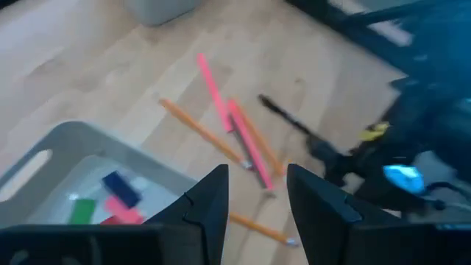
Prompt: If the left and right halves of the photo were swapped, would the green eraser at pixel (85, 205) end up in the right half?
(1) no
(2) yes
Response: (2)

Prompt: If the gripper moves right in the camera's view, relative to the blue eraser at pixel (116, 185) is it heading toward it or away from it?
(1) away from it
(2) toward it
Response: (1)

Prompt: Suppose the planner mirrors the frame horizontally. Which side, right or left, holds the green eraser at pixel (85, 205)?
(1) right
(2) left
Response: (1)

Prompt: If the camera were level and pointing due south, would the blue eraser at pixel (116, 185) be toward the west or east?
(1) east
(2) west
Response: (1)

